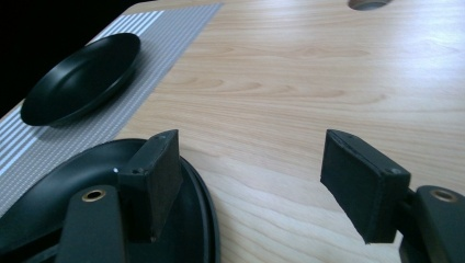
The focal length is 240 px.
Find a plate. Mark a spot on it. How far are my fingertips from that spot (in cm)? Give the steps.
Where the fingertips would meet: at (250, 145), depth: about 11.2 cm
Plate: at (86, 79), depth: about 40.8 cm
Forward = object depth - fingertip depth = 40.8 - 11.2 = 29.6 cm
Right of the fingertips: about -26.0 cm
Down from the fingertips: about -9.6 cm
Straight-line distance = sqrt(forward^2 + right^2 + down^2) = sqrt(29.6^2 + (-26.0)^2 + (-9.6)^2) = 40.6 cm
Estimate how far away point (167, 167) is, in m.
0.084
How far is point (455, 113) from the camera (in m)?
0.173
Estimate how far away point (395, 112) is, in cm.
18.9
